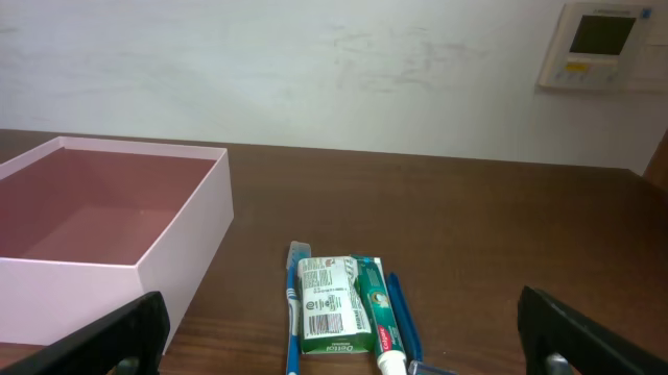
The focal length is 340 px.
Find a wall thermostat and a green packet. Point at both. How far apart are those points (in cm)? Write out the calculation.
Wall thermostat: pixel (601, 29), depth ≈ 51.7 cm
Green packet: pixel (335, 332), depth ≈ 25.1 cm
Difference across the image ≈ 54.3 cm
Depth difference = 51.7 − 25.1 = 26.6 cm
Distance = √(difference across the image² + depth difference²) = √(54.3² + 26.6²) = 60.5 cm
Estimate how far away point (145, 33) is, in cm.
53.5
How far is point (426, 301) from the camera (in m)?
0.320
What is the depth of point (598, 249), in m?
0.409
